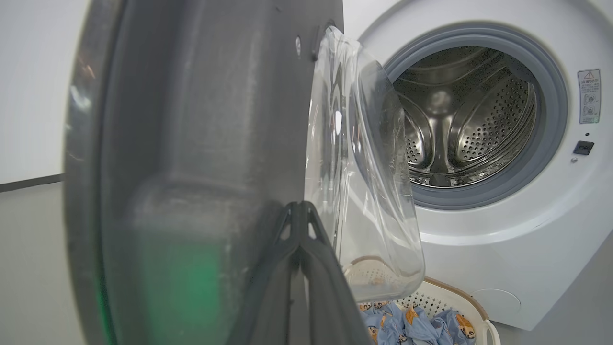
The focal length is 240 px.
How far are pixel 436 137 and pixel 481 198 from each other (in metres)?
0.339

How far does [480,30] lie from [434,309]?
55.1cm

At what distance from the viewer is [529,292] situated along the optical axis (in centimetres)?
46.6

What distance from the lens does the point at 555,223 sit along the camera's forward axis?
15.53 inches

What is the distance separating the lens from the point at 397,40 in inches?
15.16

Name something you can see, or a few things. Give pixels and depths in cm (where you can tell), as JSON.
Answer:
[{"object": "washing machine door", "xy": [192, 143]}, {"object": "drum", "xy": [479, 114], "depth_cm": 67.0}]

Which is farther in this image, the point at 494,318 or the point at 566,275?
the point at 494,318

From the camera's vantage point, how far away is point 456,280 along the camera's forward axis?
52.3 cm

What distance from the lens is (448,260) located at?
509mm

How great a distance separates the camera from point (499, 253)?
45.8 centimetres

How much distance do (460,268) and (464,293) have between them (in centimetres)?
7.5

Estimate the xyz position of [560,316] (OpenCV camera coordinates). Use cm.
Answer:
(63.5, 37.5, 55.3)

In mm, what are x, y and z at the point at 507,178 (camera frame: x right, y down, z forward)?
(356, 19, 413)

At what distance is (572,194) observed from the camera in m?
0.376

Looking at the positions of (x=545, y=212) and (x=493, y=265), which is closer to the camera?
(x=545, y=212)

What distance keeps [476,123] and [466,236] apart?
0.373m

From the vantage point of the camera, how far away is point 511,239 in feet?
1.435

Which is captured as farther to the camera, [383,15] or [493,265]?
[493,265]
